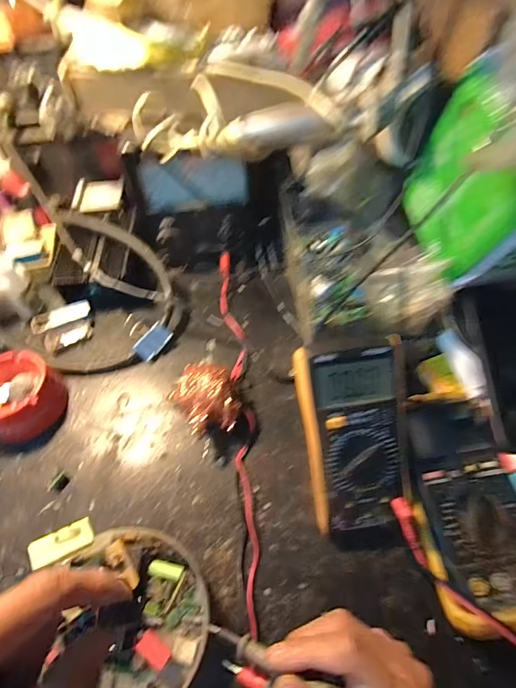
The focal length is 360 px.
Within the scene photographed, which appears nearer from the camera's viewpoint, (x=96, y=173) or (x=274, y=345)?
(x=274, y=345)

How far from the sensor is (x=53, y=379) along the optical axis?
0.421 meters

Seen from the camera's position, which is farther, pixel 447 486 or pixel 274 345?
pixel 274 345

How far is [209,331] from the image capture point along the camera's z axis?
463 mm

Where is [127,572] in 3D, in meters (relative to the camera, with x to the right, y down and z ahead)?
(-0.105, 0.185, 0.292)

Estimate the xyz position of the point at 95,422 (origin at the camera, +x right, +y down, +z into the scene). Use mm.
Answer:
(-181, 88, 402)

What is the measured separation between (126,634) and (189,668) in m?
0.055

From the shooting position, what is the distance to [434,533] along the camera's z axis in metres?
0.306

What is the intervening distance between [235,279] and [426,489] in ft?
1.166

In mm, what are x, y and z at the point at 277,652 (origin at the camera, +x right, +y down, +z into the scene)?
(12, 193, 225)

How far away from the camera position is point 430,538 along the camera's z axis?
1.007ft

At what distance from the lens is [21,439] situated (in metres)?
0.386

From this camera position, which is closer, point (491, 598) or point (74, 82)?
point (491, 598)

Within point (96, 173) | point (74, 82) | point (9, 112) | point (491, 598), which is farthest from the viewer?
point (96, 173)

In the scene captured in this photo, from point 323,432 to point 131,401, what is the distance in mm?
230

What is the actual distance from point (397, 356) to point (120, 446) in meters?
0.296

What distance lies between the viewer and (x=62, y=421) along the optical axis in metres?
0.403

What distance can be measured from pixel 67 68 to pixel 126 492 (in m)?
0.441

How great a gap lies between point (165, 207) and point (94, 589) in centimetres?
41.8

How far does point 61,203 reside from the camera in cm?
56.3

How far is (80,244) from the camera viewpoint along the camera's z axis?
47.3cm

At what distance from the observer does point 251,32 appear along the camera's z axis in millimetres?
445

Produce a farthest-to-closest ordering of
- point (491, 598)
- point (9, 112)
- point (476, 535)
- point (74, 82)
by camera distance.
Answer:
point (9, 112), point (74, 82), point (476, 535), point (491, 598)
